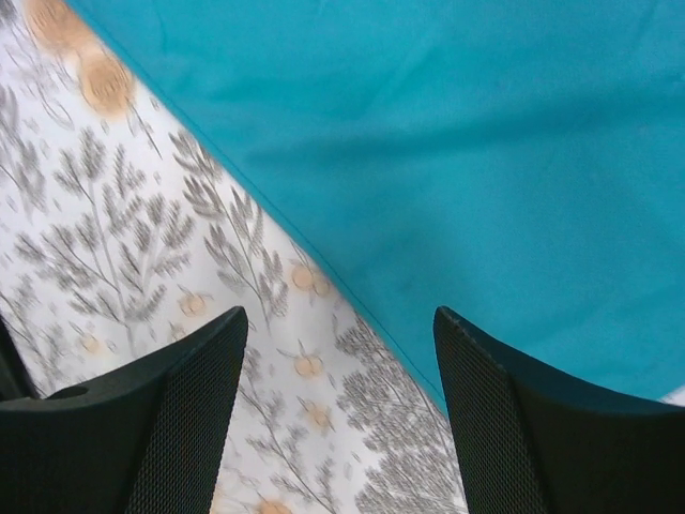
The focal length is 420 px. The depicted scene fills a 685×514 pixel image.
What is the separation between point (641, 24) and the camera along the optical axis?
173mm

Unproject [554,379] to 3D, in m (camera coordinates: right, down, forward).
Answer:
(0.042, 0.024, 0.084)

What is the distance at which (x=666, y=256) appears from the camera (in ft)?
0.603

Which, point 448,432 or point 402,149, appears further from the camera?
point 448,432

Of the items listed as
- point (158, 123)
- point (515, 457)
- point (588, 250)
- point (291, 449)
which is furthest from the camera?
point (291, 449)

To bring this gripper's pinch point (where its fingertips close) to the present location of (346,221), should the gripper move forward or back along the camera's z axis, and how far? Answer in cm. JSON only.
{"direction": "forward", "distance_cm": 5.1}

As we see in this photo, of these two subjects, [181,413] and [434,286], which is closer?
[181,413]

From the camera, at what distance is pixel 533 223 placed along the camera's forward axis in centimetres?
18.9

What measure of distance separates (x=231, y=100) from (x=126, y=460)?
171mm

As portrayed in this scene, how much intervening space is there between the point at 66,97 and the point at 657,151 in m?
0.282

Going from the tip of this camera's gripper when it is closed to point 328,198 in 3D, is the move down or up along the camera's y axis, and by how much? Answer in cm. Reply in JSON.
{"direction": "up", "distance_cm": 4.9}

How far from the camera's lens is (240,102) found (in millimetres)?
198

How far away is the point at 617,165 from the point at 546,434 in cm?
16.1

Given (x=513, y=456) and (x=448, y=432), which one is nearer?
(x=513, y=456)

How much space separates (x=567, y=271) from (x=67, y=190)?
0.831ft

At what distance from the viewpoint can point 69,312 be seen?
23.2cm

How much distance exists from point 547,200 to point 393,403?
0.124 metres

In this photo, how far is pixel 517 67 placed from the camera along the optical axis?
7.10 inches

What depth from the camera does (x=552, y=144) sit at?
185 millimetres

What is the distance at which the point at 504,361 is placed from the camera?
3.69 inches

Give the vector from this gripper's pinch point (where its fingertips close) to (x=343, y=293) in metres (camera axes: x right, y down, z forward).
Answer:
(0.001, -0.003, 0.060)

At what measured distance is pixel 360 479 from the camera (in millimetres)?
227

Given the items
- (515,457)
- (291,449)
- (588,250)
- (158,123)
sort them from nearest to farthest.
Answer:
(515,457) < (588,250) < (158,123) < (291,449)

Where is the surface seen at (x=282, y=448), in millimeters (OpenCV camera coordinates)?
(-33, 102, 230)

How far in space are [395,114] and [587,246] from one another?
0.105 meters

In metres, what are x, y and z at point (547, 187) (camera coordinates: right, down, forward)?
(0.091, -0.033, 0.186)

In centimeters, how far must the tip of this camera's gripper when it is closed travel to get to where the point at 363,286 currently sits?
5.6
